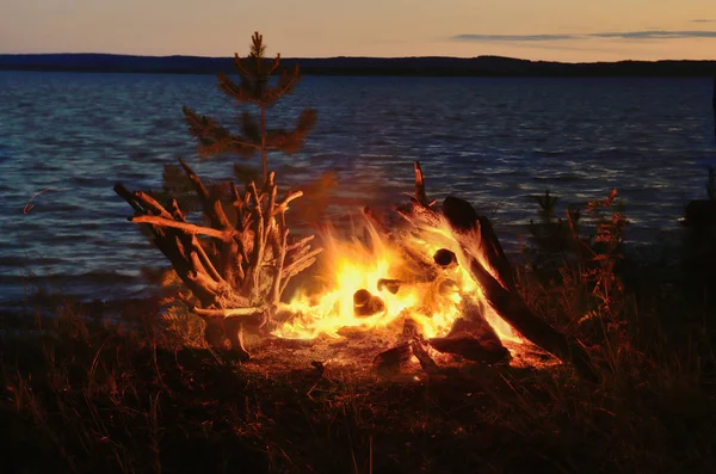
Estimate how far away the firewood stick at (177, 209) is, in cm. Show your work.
Endpoints: (171, 198), (183, 221)
Actual span ≈ 18.7 cm
Span in the image = sqrt((183 - 171)^2 + (221 - 198)^2) = 26 px
Focal length ≈ 790 px
Depth = focal length * actual span / span in the image = 790 * 18.7 / 26 = 568.2 cm
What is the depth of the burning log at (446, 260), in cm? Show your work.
Endpoints: (433, 258), (457, 258)
Actual span ≈ 16.5 cm
Span in the image = 457 - 433 = 24 px
Depth = focal length * actual span / span in the image = 790 * 16.5 / 24 = 543.1 cm
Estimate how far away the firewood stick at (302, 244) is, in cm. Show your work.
Endpoints: (286, 249), (314, 237)
Actual span ≈ 25.8 cm
Span in the image = sqrt((314 - 286)^2 + (249 - 237)^2) = 30 px
Depth = focal length * actual span / span in the image = 790 * 25.8 / 30 = 679.4 cm
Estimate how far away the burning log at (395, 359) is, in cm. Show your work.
Endpoints: (374, 367), (411, 351)
Actual span ≈ 26.8 cm
Span in the image = sqrt((411 - 374)^2 + (367 - 351)^2) = 40 px
Depth = focal length * actual span / span in the image = 790 * 26.8 / 40 = 529.3 cm
